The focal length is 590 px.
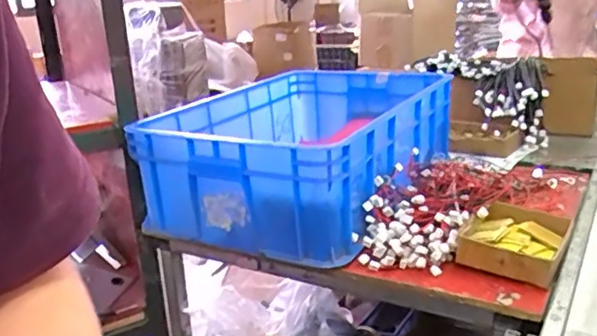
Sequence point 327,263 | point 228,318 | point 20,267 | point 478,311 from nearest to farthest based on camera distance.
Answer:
1. point 20,267
2. point 478,311
3. point 327,263
4. point 228,318

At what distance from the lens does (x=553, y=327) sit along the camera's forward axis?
27.43 inches

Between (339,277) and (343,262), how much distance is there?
1.13 inches

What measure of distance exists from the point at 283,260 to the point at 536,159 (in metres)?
0.648

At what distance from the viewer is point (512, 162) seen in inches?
48.30

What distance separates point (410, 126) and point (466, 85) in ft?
1.058

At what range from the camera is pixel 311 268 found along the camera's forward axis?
0.907 meters

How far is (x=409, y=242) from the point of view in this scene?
0.862 meters

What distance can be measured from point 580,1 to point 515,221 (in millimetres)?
949

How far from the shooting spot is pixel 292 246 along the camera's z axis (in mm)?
889

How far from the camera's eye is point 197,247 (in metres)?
1.038

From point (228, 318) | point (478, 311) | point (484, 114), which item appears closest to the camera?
point (478, 311)

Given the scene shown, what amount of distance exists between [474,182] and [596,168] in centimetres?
31.7

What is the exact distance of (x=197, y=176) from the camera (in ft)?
3.099

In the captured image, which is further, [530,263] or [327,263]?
[327,263]

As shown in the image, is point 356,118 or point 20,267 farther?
point 356,118

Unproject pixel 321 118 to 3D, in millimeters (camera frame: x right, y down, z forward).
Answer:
(55, -118, 1412)

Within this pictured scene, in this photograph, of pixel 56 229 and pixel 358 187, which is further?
pixel 358 187

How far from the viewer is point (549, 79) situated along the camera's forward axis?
1395 mm

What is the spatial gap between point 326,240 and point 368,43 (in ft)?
2.822

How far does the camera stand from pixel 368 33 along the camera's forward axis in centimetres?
160.6

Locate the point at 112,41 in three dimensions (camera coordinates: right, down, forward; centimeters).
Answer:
(-31.2, -21.2, 97.9)

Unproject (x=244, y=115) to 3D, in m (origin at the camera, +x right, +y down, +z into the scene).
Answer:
(-0.119, -0.115, 1.287)
